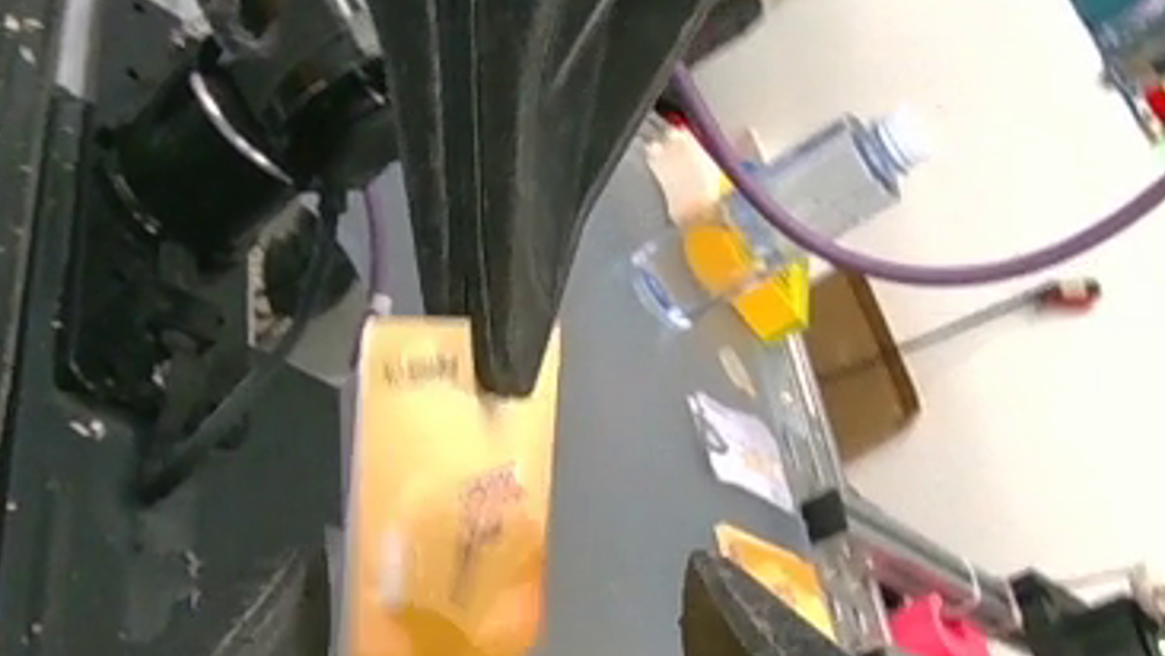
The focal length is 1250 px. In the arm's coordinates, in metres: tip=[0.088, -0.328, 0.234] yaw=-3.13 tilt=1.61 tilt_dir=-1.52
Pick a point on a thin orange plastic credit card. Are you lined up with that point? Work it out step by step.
Thin orange plastic credit card: at (453, 466)
Going straight down, the gripper lands at: (458, 605)
Offset right in the image ≈ -0.010 m
Offset up in the image ≈ 0.012 m
Image right, in the arm's axes = (cos(yaw), sin(yaw)) = (cos(-3.13), sin(-3.13)) = (-1.000, -0.012)
Image up, in the arm's axes = (-sin(yaw), cos(yaw)) = (0.012, -1.000)
Move = offset right * image right + offset up * image up = -0.010 * (-1.000, -0.012) + 0.012 * (0.012, -1.000) = (0.010, -0.012) m
New position = tip + move = (0.088, -0.328) + (0.010, -0.012) = (0.098, -0.340) m
Distance to move = sqrt(0.010^2 + (-0.012)^2) = 0.016 m
Lined up (within 0.02 m)? 0.016 < 0.02, so yes
